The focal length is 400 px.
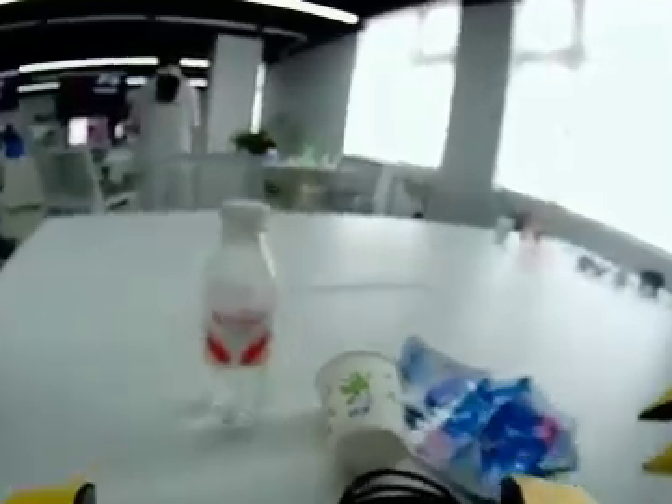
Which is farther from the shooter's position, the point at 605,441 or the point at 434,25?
the point at 434,25

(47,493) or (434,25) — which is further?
(434,25)

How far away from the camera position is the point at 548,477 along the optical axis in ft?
0.900

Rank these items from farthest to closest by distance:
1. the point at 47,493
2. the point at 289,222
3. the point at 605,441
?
the point at 289,222 → the point at 605,441 → the point at 47,493

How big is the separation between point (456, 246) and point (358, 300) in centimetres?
63.5

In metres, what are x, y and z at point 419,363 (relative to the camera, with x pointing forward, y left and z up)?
(0.405, -0.092, -0.116)

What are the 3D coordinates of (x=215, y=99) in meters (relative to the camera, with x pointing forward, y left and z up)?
(5.059, 1.597, 2.182)

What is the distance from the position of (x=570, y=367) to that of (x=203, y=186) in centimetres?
129.2

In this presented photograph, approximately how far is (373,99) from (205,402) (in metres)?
4.184

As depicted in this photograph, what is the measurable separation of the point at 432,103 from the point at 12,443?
3.713 meters

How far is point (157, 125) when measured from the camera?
2291 mm

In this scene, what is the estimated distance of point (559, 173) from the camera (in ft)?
7.916

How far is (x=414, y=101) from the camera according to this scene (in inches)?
140.83

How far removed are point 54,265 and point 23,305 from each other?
178 mm

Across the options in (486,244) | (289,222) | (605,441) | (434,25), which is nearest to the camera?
(605,441)

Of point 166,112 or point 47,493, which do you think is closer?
point 47,493

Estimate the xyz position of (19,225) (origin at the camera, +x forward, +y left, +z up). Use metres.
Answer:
(2.772, 2.847, 0.376)

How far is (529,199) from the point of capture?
261.1cm

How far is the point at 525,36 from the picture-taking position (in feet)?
8.072

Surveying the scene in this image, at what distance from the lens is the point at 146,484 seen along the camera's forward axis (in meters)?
0.211

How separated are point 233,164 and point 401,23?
3222 mm

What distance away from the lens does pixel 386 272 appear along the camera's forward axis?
76.6cm

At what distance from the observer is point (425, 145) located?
3.496 m
